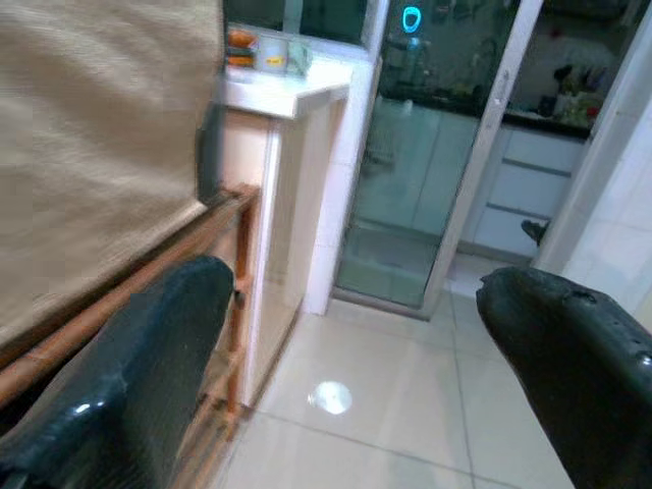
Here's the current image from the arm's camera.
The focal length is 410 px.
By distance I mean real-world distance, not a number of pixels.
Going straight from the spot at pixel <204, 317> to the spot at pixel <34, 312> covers 289 millimeters.
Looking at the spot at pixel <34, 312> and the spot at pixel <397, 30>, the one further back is the spot at pixel <397, 30>.
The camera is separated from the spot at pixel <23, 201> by 270 millimeters.
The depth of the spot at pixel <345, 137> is 1107 millimeters.
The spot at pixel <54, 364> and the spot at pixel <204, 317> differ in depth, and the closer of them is the spot at pixel <204, 317>.
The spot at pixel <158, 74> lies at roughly 366 millimeters from the camera.
